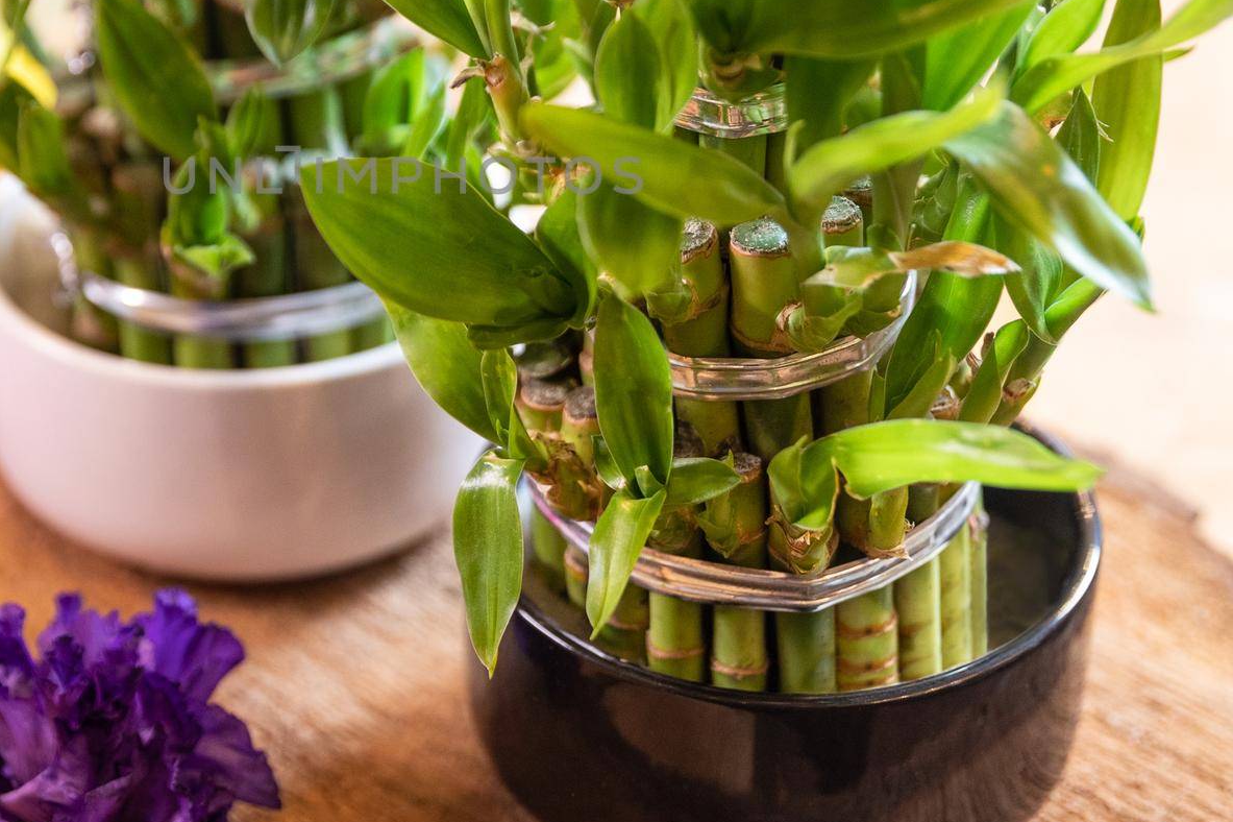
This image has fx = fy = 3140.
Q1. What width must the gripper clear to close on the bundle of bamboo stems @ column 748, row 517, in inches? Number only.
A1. 3.6

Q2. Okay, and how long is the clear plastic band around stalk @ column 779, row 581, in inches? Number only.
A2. 3.2

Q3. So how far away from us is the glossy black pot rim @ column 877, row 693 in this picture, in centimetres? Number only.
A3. 63.4

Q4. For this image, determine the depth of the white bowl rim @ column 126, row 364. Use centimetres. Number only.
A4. 75.7

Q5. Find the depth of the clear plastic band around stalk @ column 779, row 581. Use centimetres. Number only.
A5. 63.4

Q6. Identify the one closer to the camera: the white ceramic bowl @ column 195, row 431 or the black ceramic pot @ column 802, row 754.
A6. black ceramic pot

